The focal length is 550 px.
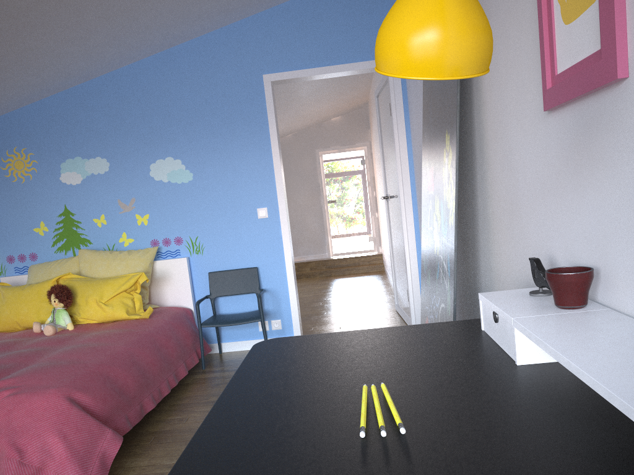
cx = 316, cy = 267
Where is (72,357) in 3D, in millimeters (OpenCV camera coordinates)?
(-1291, 474, 2897)

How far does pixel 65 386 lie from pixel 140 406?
0.52 m

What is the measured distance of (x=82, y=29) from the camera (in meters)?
3.40

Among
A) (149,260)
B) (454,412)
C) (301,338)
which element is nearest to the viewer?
(454,412)

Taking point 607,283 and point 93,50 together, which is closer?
point 607,283

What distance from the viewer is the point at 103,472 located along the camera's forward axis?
232cm

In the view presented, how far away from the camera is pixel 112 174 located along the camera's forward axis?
4.35 m

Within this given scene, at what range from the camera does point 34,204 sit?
4416mm

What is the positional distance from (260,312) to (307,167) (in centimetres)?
709

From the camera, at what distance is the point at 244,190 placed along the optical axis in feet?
14.1

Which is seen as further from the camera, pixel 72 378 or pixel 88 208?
pixel 88 208

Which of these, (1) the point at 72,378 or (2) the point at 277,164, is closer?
(1) the point at 72,378

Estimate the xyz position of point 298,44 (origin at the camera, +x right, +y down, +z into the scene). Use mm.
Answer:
(-138, -1687, 4136)

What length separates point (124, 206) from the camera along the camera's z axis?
14.3ft

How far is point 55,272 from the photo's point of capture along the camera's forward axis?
4.14 metres

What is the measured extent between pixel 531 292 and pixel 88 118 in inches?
156

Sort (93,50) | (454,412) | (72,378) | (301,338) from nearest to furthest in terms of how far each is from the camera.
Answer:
(454,412) → (301,338) → (72,378) → (93,50)

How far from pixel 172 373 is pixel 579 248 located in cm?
280

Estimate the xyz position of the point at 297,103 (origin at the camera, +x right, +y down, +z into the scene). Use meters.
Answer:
(-0.28, -2.38, 7.94)

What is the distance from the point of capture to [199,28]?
4033mm

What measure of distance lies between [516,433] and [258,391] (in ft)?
1.72

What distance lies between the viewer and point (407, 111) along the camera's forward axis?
4.15 m

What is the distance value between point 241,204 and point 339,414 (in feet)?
11.5
